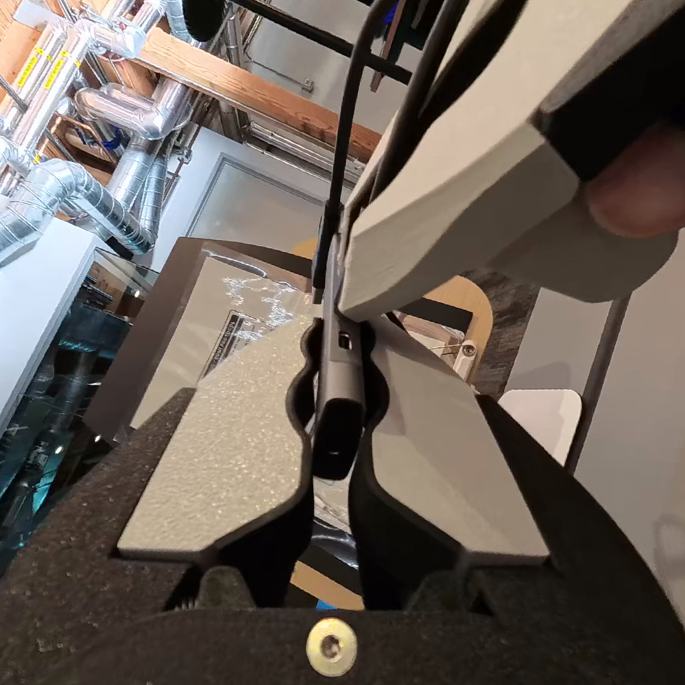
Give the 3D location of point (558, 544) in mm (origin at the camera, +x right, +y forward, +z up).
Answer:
(33, 65, -31)

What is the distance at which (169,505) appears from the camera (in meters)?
0.07

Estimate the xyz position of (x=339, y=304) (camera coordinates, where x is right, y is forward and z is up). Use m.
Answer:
(-0.001, 0.106, 0.009)

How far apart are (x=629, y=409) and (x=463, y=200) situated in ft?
1.29

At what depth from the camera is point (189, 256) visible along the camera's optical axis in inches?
22.97

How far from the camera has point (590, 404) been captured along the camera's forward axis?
0.43 meters

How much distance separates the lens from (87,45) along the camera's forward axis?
8.235 ft

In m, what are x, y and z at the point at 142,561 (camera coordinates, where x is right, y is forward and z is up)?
(-0.029, 0.061, -0.032)

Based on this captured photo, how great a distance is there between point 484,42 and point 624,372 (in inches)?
15.76

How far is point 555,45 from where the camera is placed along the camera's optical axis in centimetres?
6.2

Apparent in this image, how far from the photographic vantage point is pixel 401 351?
10.9cm

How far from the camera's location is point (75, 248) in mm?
2584

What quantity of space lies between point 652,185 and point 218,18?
231.9 centimetres

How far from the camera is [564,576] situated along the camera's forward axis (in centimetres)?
6.1

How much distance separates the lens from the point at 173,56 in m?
2.80
